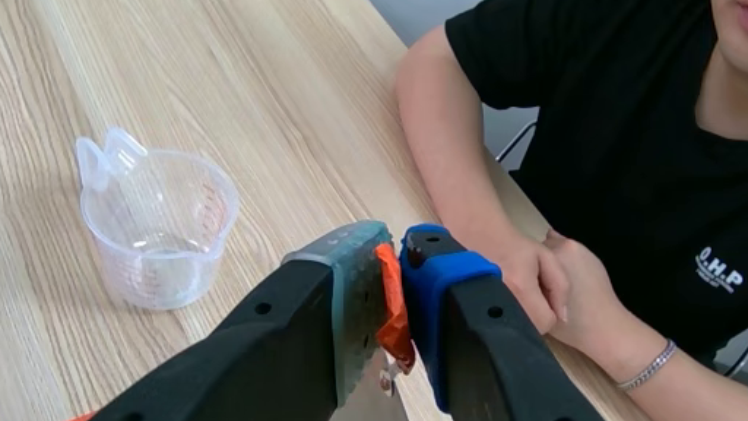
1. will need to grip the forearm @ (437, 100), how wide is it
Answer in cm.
7.8 cm
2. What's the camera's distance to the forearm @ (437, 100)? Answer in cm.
60.2 cm
